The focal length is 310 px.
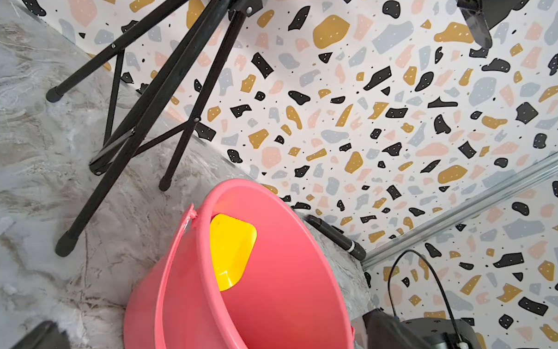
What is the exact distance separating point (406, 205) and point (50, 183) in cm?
85.3

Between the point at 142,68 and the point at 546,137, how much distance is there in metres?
0.923

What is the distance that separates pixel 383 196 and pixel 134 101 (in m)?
0.670

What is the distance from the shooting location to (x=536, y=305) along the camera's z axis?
0.785 metres

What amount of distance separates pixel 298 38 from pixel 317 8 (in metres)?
0.056

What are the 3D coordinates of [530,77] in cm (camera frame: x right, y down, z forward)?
(50.1, -18.9, 74.2)

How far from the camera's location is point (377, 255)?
1.029 meters

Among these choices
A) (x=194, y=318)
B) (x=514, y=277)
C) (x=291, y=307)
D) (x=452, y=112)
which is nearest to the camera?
(x=194, y=318)

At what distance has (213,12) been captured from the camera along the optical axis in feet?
0.872

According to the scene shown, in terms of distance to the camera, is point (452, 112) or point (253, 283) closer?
point (253, 283)

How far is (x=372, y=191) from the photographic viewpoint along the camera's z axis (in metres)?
0.881

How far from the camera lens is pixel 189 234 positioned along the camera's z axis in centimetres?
26.0

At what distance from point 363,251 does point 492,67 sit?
1.725 feet

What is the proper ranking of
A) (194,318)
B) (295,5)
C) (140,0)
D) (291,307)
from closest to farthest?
(194,318), (291,307), (140,0), (295,5)

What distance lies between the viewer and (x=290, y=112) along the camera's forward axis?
0.692 metres

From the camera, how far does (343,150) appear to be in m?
0.782

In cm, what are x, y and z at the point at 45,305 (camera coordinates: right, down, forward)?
(-23.2, 12.3, 27.6)

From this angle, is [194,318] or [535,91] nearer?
[194,318]

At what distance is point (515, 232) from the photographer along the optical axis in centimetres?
86.9

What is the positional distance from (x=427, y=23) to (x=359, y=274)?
599 mm

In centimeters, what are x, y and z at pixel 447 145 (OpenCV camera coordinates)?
(38.3, -6.7, 82.2)

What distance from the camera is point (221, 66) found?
1.140 feet
